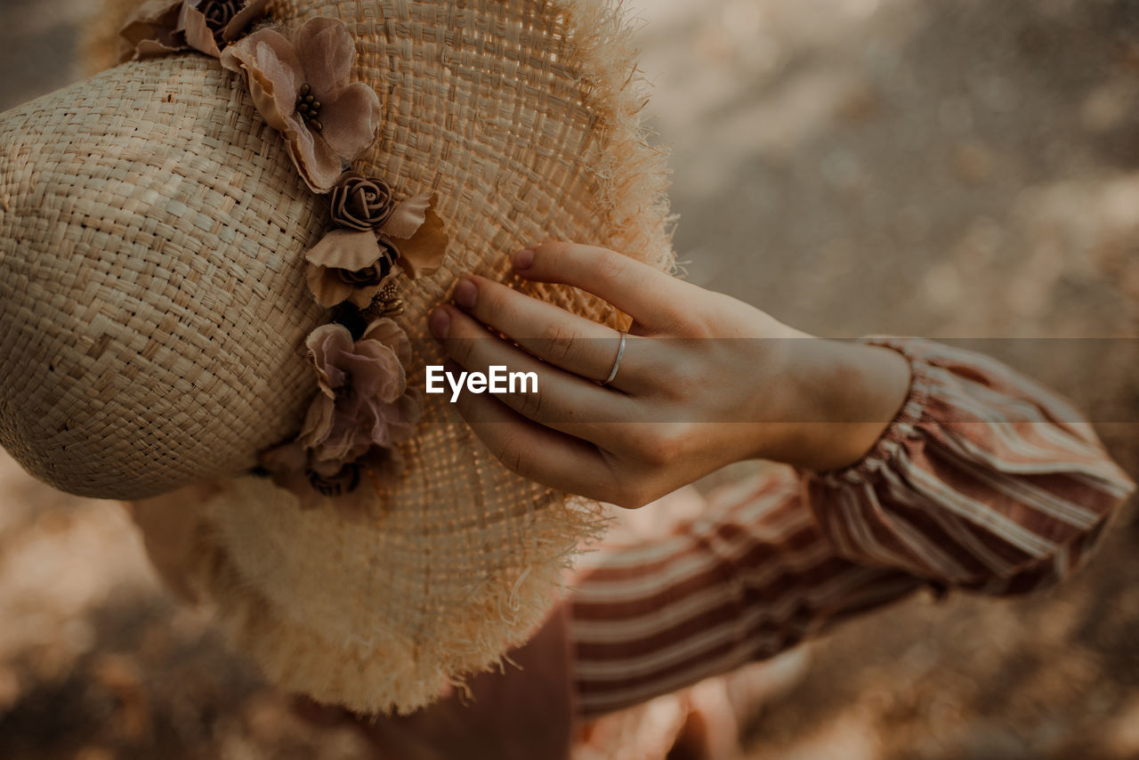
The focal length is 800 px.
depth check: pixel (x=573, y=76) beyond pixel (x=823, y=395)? no
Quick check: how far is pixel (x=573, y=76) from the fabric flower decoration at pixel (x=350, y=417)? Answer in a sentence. It's about 14.0 cm.
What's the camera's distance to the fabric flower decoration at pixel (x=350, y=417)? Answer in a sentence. The camera is 27.9 cm from the fabric flower decoration at pixel (x=350, y=417).
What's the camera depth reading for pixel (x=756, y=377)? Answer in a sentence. Its depth is about 31.0 cm.
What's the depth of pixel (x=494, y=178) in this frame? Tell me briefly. Roughly 27.4 cm from the viewpoint.
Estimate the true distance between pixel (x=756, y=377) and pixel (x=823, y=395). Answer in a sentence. They're about 4.3 cm apart.
